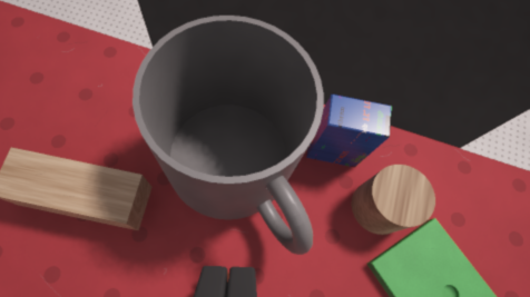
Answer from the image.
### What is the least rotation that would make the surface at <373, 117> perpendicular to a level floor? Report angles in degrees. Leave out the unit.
90

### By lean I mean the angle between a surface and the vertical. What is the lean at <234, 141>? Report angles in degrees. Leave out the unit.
90

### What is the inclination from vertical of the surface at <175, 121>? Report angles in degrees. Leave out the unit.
0

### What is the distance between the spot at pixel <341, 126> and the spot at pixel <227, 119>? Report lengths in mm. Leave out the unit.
90

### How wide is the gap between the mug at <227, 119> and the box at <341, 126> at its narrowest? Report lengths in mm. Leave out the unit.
12

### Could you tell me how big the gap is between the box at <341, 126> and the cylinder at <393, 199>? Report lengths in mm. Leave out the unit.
13

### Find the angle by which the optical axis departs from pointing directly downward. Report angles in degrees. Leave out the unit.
22

